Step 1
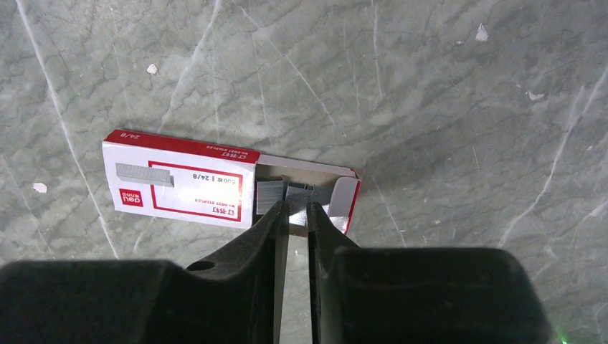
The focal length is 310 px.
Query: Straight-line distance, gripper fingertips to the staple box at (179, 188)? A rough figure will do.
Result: About 6 cm.
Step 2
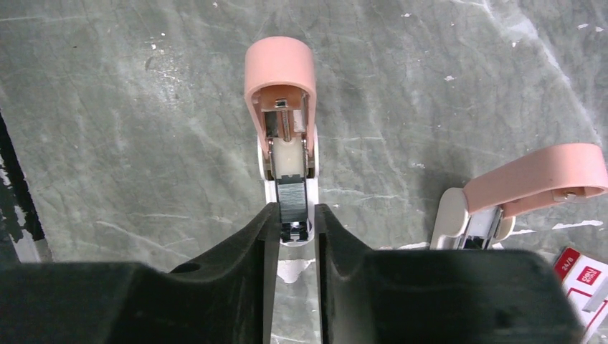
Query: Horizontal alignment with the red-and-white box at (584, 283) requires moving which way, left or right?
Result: Right.
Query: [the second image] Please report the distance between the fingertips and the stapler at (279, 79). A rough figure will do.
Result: About 8 cm.
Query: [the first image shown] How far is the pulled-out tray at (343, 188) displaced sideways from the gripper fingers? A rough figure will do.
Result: 2 cm to the right.
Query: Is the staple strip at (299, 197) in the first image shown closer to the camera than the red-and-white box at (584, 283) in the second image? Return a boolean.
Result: True
